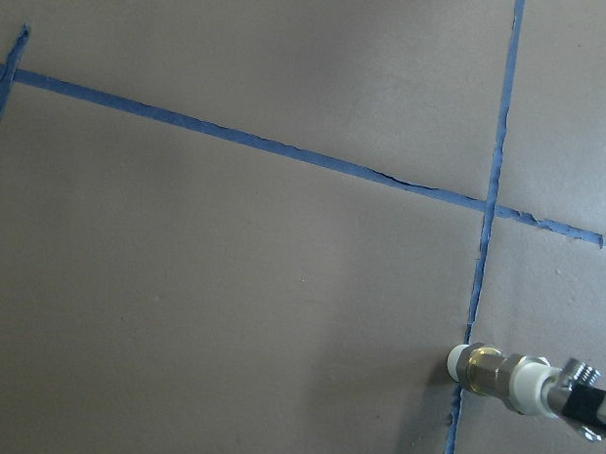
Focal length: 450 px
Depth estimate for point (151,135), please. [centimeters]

34.6 cm

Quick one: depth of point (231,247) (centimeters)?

35.4 cm

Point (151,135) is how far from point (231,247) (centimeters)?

10.5 cm

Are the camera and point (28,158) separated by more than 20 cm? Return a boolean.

true

